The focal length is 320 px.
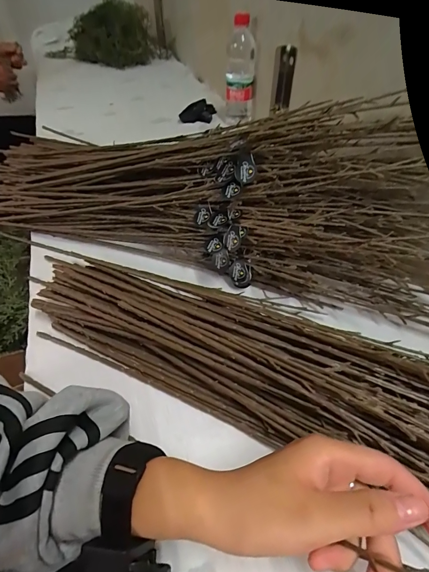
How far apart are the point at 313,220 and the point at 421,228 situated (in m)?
0.114

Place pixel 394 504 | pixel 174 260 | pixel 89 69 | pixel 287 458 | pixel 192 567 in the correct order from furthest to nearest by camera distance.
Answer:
1. pixel 89 69
2. pixel 174 260
3. pixel 192 567
4. pixel 287 458
5. pixel 394 504

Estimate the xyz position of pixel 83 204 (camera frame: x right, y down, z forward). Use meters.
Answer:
(-0.191, -0.119, 0.468)

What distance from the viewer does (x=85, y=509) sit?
20.8cm

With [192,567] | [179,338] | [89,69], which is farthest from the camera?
[89,69]

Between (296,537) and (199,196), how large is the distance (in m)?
0.340

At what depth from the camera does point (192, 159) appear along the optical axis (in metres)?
0.398

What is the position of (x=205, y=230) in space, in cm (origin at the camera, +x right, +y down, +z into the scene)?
(-1.2, -7.1, 41.4)

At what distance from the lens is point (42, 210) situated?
50.5 centimetres

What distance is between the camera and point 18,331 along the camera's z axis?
2.162 feet

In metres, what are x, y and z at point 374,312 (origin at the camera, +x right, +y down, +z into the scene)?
(0.198, 0.032, 0.397)

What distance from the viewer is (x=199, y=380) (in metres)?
0.329

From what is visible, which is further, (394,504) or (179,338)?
(179,338)

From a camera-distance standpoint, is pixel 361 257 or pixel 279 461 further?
pixel 361 257

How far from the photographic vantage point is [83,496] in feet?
0.692

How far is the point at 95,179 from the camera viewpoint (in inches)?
18.75

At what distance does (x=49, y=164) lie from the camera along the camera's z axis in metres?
0.535

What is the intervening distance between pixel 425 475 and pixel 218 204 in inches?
12.77

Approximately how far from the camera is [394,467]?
0.189m

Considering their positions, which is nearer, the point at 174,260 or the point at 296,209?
the point at 296,209

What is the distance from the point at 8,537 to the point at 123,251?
0.356 metres

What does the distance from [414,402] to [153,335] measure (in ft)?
0.801

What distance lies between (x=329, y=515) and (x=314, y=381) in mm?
121
